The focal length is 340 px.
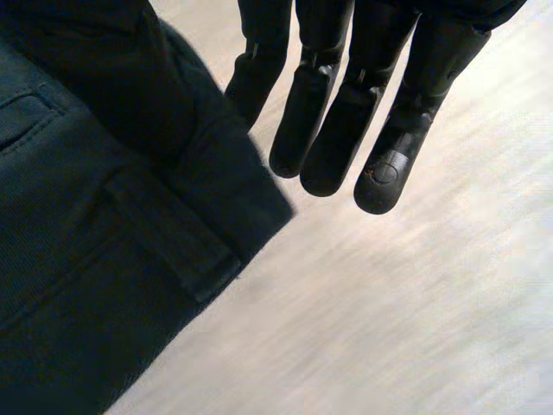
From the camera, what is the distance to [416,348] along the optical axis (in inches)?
14.95

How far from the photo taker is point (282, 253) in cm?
41.5

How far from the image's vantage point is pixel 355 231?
40.7 cm

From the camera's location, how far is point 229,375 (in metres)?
0.41

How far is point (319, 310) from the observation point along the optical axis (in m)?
0.40

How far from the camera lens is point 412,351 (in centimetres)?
38.0

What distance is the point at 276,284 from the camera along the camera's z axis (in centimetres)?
41.2
